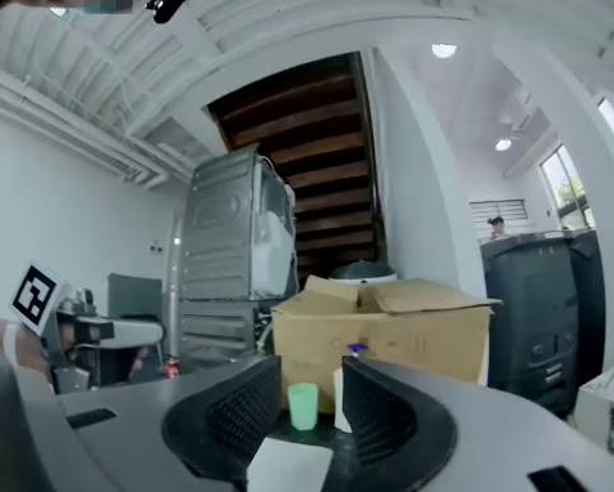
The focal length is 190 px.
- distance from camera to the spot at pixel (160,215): 220.4 cm
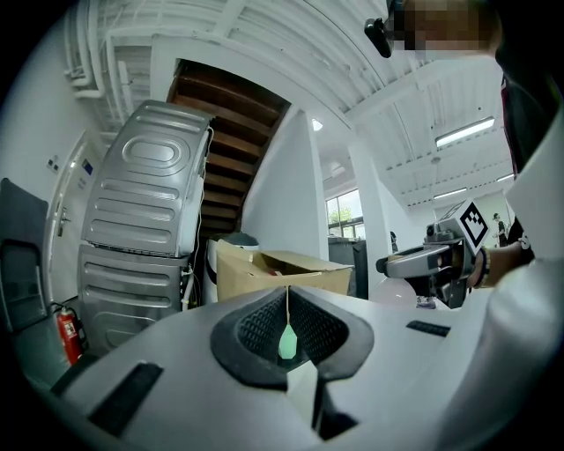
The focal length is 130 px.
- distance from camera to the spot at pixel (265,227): 159.6 cm
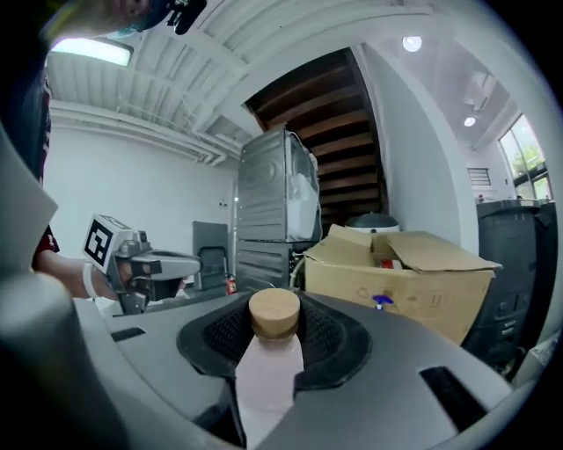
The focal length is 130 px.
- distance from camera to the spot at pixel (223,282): 207.1 cm
